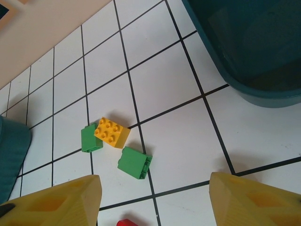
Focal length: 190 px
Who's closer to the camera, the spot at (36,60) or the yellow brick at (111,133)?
yellow brick at (111,133)
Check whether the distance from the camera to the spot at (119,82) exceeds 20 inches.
no
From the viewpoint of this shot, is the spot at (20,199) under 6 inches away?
yes
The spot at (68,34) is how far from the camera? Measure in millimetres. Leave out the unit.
452
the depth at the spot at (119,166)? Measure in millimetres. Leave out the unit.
252
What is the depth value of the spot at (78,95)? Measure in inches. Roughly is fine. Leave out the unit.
14
